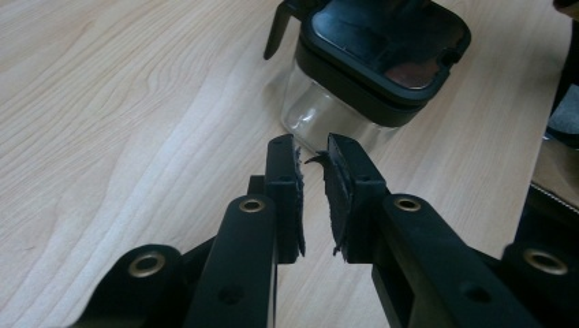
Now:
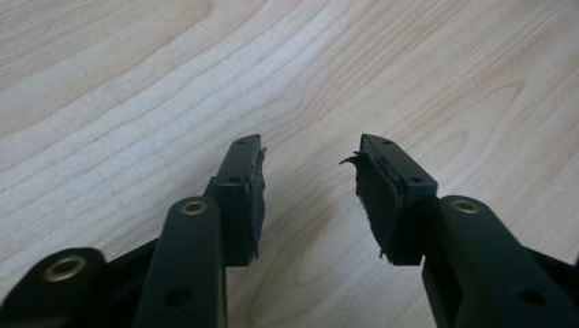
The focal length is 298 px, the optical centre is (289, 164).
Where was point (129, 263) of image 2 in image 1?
on the gripper
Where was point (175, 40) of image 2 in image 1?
out of view
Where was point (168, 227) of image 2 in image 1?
on the gripper
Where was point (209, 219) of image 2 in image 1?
on the gripper
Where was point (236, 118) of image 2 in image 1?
out of view
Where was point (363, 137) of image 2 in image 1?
on the gripper
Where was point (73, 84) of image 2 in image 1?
out of view
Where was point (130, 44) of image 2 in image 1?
out of view
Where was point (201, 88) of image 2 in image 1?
out of view
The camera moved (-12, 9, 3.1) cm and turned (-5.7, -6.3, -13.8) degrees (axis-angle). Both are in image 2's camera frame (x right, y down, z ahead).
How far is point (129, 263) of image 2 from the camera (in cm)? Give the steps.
Match in image 1: it moves with the camera, so can't triangulate
Depth ≈ 6.5 cm
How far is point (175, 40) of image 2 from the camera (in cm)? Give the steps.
Match in image 1: out of view, so can't triangulate
Depth ≈ 13.4 cm
